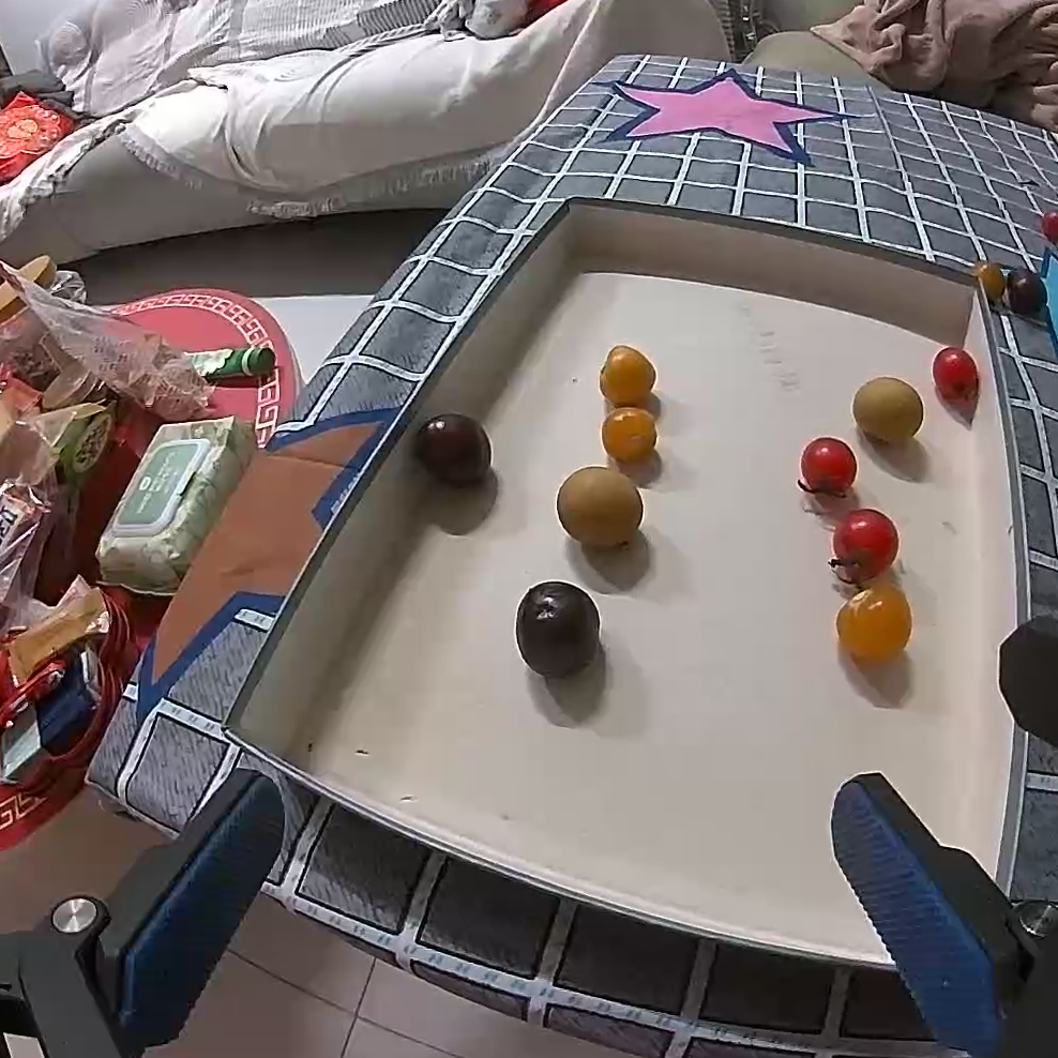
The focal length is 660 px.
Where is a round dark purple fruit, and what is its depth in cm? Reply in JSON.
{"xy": [556, 614], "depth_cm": 18.6}
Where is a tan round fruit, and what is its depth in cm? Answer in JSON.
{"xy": [598, 498], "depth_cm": 20.4}
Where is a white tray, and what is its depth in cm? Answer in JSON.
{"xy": [668, 783], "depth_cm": 17.9}
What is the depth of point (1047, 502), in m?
0.214
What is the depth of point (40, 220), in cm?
133.2
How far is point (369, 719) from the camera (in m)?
0.199
